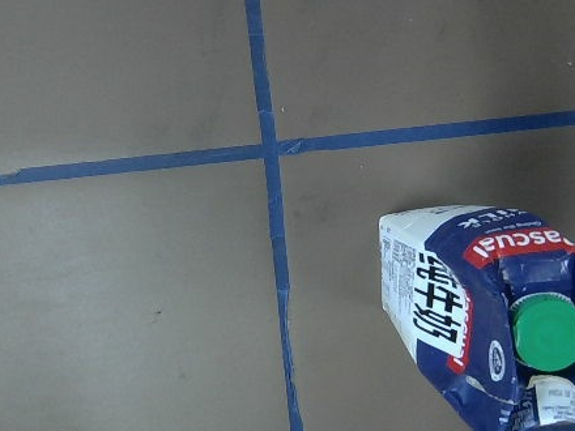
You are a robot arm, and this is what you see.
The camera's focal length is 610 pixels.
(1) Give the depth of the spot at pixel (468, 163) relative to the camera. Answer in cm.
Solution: About 43.0cm.
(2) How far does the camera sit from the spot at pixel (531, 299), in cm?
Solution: 25.6cm.
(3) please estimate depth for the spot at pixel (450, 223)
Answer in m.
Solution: Looks like 0.321m.
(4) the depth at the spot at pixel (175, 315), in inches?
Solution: Estimated at 17.5in.
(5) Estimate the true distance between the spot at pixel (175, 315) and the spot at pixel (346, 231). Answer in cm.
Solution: Best guess: 13.9cm.
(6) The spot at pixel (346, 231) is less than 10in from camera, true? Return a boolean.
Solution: false
